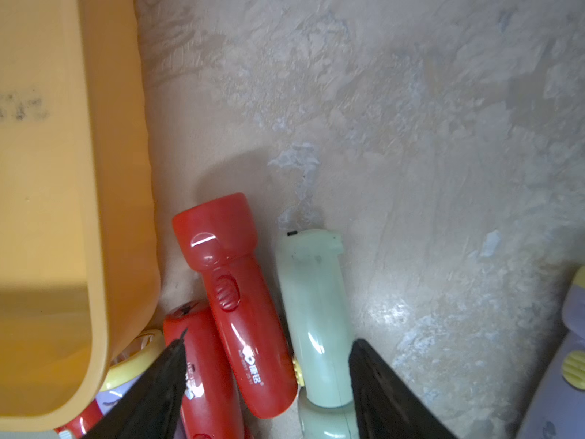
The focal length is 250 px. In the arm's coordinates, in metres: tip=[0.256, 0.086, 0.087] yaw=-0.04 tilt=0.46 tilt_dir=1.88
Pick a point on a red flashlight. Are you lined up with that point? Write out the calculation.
Red flashlight: at (237, 296)
Spot straight below the gripper: (283, 310)
Error right in the picture ≈ -0.024 m
Error up in the picture ≈ 0.009 m
Picture right, in the arm's axes = (cos(yaw), sin(yaw)) = (cos(-0.04), sin(-0.04)) = (0.999, -0.040)
Picture up, in the arm's axes = (-sin(yaw), cos(yaw)) = (0.040, 0.999)
Move = error right · picture right + error up · picture up = -0.024 · (0.999, -0.040) + 0.009 · (0.040, 0.999) = (-0.024, 0.010) m
Target = tip + move = (0.256, 0.086) + (-0.024, 0.010) = (0.232, 0.096) m
Length of the move = √((-0.024)² + 0.010²) = 0.026 m
Lined up (within 0.02 m)? 0.026 ≥ 0.02, so no
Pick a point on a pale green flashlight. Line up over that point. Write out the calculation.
Pale green flashlight: at (317, 312)
Spot straight below the gripper: (283, 310)
Error right in the picture ≈ 0.019 m
Error up in the picture ≈ 0.002 m
Picture right, in the arm's axes = (cos(yaw), sin(yaw)) = (cos(-0.04), sin(-0.04)) = (0.999, -0.040)
Picture up, in the arm's axes = (-sin(yaw), cos(yaw)) = (0.040, 0.999)
Move = error right · picture right + error up · picture up = 0.019 · (0.999, -0.040) + 0.002 · (0.040, 0.999) = (0.019, 0.001) m
Target = tip + move = (0.256, 0.086) + (0.019, 0.001) = (0.275, 0.087) m
Length of the move = √(0.019² + 0.001²) = 0.019 m
Lined up before the move (within 0.02 m)? 0.019 < 0.02, so yes
